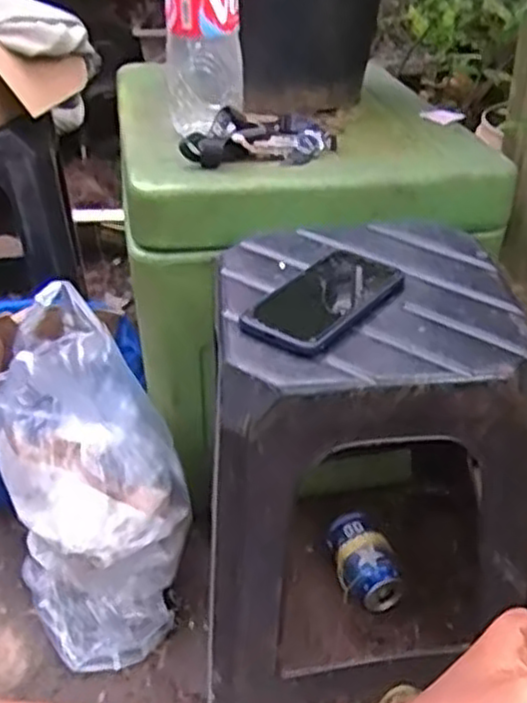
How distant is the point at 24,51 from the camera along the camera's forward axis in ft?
3.301

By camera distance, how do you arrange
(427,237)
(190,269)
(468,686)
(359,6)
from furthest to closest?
(359,6) → (190,269) → (427,237) → (468,686)

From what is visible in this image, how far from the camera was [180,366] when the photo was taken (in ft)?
2.859

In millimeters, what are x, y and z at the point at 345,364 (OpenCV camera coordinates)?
(64, 10, 574)

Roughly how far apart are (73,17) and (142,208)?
1.702 ft

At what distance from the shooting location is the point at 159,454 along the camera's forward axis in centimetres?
88.4

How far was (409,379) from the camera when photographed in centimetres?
55.0

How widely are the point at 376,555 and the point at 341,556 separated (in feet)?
0.158

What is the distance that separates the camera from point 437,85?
228.1 cm

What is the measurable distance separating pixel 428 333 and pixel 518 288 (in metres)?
0.556

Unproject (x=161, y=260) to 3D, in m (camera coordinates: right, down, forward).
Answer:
(-0.109, -0.098, 0.813)

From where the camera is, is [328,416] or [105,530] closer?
[328,416]

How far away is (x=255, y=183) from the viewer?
81.3 cm

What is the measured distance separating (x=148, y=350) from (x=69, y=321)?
0.139 meters

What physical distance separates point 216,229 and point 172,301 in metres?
0.099

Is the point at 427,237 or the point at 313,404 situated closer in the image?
the point at 313,404

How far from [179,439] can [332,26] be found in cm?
58.0

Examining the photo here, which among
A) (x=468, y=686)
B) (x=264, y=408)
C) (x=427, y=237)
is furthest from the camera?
(x=427, y=237)

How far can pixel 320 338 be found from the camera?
0.587 metres

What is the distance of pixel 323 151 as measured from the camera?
86.6 centimetres

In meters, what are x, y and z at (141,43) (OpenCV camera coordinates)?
(-0.288, -0.733, 1.784)

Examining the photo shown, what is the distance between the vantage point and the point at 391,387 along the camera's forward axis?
1.795 feet

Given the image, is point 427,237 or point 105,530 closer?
point 427,237
